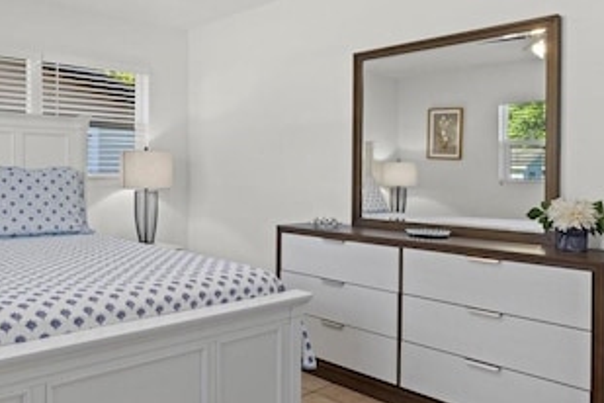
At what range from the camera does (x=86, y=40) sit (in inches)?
158

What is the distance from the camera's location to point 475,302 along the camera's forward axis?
2.80 m

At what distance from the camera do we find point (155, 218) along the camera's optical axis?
4.23 m

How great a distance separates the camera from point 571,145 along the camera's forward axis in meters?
2.91

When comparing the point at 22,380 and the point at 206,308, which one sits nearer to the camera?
the point at 22,380

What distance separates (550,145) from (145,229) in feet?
8.88

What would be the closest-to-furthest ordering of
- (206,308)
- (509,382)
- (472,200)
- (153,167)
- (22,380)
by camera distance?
1. (22,380)
2. (206,308)
3. (509,382)
4. (472,200)
5. (153,167)

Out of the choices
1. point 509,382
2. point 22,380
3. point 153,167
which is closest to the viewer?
point 22,380

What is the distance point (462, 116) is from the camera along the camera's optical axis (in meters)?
3.28

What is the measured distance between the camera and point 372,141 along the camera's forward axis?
3.64 m

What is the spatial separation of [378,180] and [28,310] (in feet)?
7.91

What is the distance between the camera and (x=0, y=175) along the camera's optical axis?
124 inches

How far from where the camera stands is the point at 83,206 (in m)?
3.54

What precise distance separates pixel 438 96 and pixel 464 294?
1.16m

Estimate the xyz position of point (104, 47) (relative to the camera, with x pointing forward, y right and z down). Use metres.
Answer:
(4.15, -1.58, -1.23)

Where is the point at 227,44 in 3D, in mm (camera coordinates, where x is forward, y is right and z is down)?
(4464, -625, -1296)

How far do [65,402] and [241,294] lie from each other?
0.82 meters

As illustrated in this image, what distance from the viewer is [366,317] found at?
10.4ft

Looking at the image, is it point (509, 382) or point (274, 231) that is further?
point (274, 231)

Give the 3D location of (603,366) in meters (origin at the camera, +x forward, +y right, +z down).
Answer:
(2.50, 1.12, 0.63)

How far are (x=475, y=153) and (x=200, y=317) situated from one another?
1.88m

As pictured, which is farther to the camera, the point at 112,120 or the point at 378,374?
the point at 112,120

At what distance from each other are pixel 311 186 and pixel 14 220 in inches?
78.4
